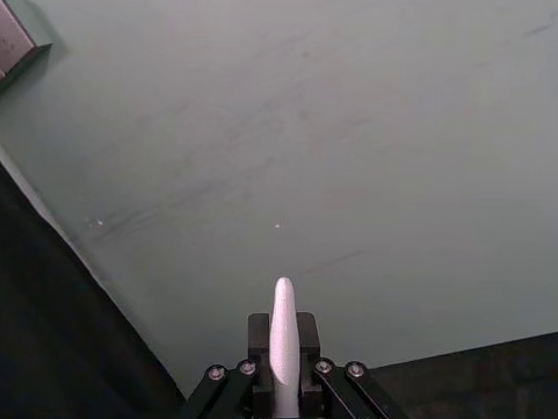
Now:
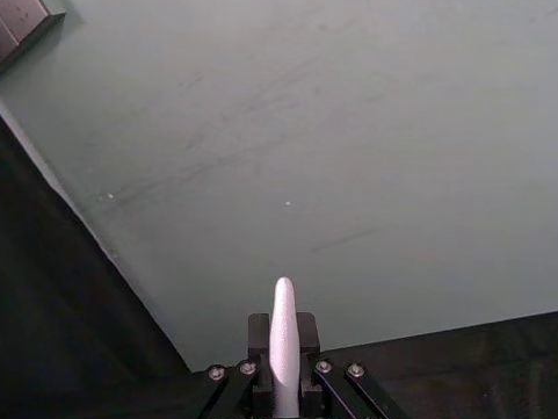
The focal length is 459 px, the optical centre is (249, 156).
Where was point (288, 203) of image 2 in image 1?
[278, 226]
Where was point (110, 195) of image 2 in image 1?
[100, 222]
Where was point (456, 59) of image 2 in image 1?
[437, 82]
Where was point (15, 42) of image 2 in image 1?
[1, 73]
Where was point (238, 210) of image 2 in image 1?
[228, 234]
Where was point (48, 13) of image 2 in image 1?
[34, 44]
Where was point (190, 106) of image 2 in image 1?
[178, 132]
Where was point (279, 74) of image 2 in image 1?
[264, 100]
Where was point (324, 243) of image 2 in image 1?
[315, 265]
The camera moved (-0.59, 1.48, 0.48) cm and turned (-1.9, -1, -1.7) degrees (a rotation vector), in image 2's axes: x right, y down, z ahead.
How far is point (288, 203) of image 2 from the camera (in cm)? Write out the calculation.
Same point in image 1: (278, 226)
Lens distortion: small
Corrected for the turn = (278, 226) rotated by (1.9, 1, 1.7) degrees = (284, 212)
Shift in y = 212 - 203 = 9 px, too small to triangulate
Depth ≈ 72.5 cm
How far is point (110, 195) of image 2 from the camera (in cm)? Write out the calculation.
Same point in image 1: (100, 222)
Lens distortion: small
Corrected for the turn = (100, 222) rotated by (1.9, 1, 1.7) degrees = (108, 202)
Shift in y = 202 - 195 = 7 px, too small to triangulate
Depth ≈ 86.2 cm
